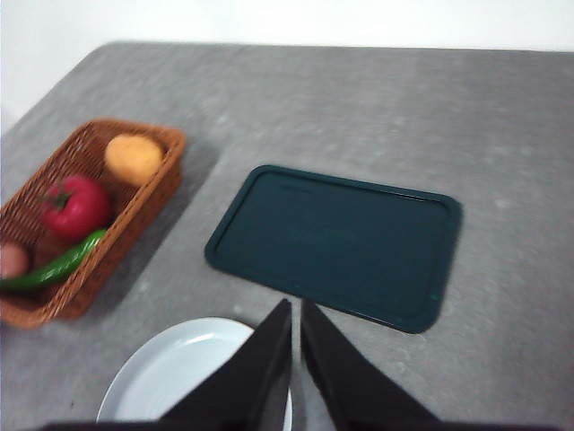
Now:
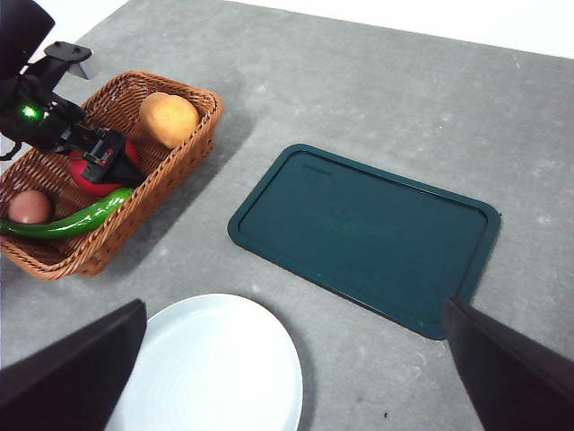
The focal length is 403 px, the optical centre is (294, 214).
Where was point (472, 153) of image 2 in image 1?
[427, 151]
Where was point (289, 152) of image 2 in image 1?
[255, 174]
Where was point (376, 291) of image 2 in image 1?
[353, 294]
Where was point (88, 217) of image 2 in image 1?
[65, 263]
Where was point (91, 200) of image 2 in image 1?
[67, 247]
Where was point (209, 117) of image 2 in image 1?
[171, 152]
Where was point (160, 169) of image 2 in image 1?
[129, 207]
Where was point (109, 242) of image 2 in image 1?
[89, 284]
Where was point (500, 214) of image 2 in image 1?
[461, 203]
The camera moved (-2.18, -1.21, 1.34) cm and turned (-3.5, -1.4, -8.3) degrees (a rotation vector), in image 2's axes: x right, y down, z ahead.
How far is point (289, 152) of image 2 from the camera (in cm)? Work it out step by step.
Same point in image 1: (255, 174)
Lens distortion: small
Corrected for the turn = (255, 174) rotated by (3.5, 1.4, 8.3) degrees = (273, 145)
Shift in x = 273 - 289 = -16 px
Pixels from centre = 273 - 294 = -21 px
Depth = (focal length * move right - pixels from centre * move ahead) / shift = (403 * (-2.18) - (-21) * 1.34) / (-16) = (-878.54 - (-28.14)) / (-16) = -850.4 / (-16) = 53.1 cm
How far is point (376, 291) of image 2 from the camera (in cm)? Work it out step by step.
Same point in image 1: (353, 294)
Lens distortion: small
Corrected for the turn = (353, 294) rotated by (3.5, 1.4, 8.3) degrees = (352, 277)
Shift in x = 352 - 376 = -24 px
Pixels from centre = 352 - 294 = 58 px
Depth = (focal length * move right - pixels from centre * move ahead) / shift = (403 * (-2.18) - 58 * 1.34) / (-24) = (-878.54 - 77.72) / (-24) = -956.26 / (-24) = 39.8 cm
